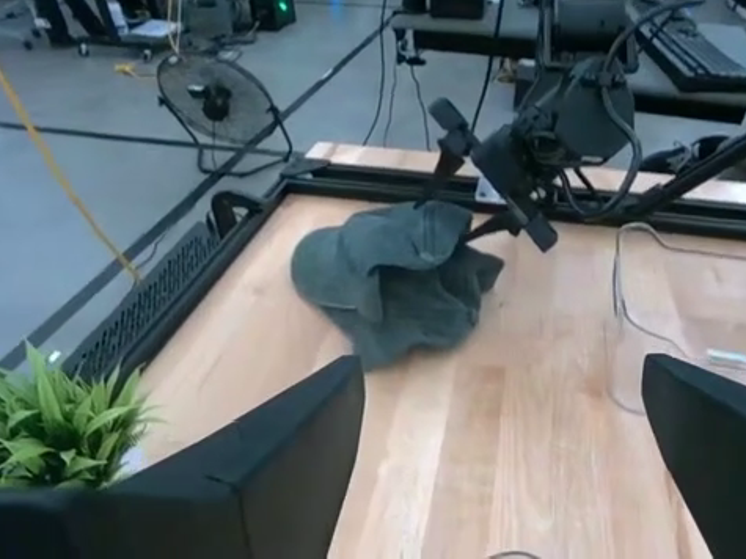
From the tips of the fingers, how far forward along the approach axis is the green potted plant at (46, 432)? -> It's 14.4cm.
Where's the green potted plant at (46, 432) relative to the claw, left or right? -> Left, no doubt.
Please tell me how far I should go up or down in the gripper's own frame to center on the green potted plant at (46, 432). -> Moving 12.4cm down aligns it.
